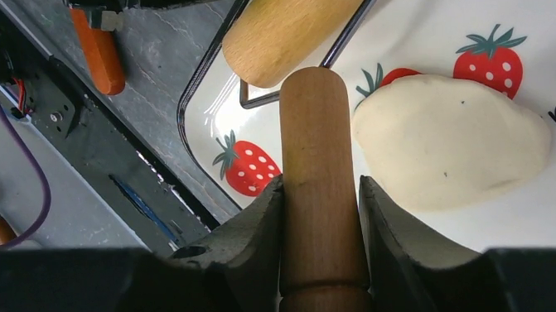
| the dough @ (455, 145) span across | 9.3 centimeters. |
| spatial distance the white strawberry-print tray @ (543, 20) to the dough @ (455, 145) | 7.5 centimeters. |
